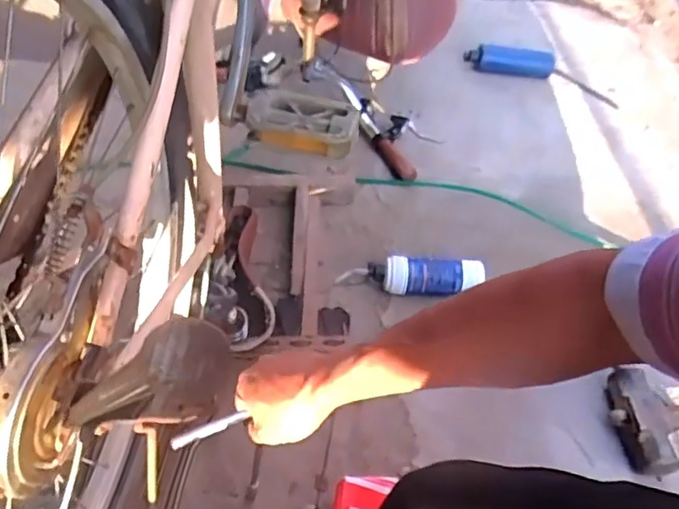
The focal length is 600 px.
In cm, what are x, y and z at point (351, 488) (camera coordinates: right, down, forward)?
(1.4, 28.8, 74.1)

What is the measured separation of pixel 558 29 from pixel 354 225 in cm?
104.6

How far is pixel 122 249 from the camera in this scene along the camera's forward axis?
0.40 meters

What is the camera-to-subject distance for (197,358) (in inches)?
28.15

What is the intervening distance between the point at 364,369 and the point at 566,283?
172 mm

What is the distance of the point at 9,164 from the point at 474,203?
0.89 metres

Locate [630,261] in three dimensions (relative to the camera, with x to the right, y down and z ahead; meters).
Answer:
(0.177, 0.004, 0.378)

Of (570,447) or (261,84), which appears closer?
(570,447)

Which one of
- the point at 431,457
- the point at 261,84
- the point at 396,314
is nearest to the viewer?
the point at 431,457

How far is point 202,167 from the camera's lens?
0.72m

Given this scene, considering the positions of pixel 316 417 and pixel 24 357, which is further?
pixel 316 417

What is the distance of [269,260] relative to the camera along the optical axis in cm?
104.6

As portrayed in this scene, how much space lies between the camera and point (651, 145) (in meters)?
1.41

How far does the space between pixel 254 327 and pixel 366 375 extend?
1.258ft

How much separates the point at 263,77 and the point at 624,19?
1193 mm

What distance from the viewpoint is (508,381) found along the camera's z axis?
1.508 ft

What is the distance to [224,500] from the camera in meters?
0.80

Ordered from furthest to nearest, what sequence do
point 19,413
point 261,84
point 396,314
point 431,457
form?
point 261,84, point 396,314, point 431,457, point 19,413

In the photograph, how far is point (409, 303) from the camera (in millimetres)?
984

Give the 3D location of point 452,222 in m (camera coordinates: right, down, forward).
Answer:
(0.214, -0.061, 1.154)

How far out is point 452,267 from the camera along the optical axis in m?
0.98

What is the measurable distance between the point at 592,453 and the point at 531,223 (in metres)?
0.45

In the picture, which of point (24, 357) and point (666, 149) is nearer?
point (24, 357)
